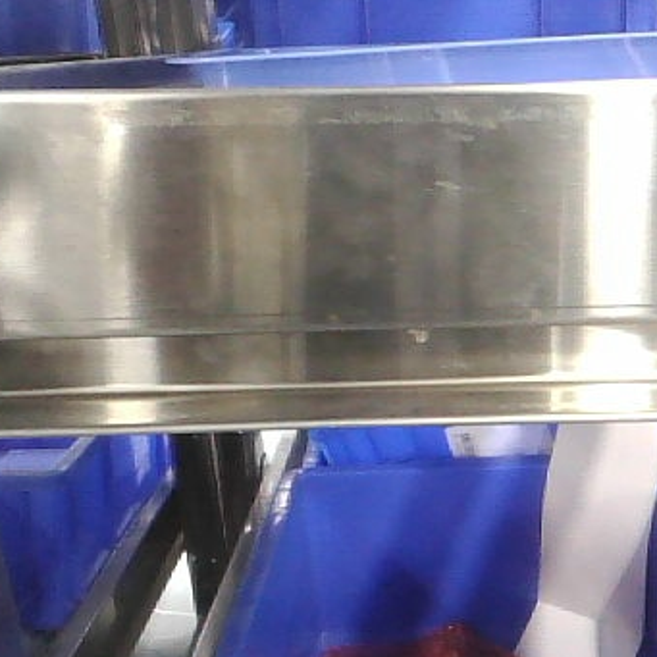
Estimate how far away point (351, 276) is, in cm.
27.0
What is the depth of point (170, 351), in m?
0.305
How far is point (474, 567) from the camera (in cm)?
90.6
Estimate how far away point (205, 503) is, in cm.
124.8
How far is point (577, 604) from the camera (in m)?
0.892
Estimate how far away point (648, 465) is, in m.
0.833
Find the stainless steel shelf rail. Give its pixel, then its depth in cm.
(569, 249), 26.9 cm
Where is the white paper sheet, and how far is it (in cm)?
(604, 480), 84.9 cm
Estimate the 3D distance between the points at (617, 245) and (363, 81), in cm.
25.9
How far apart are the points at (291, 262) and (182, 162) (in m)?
0.040
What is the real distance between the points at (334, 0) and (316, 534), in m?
0.481
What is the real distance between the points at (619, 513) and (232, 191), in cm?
65.2
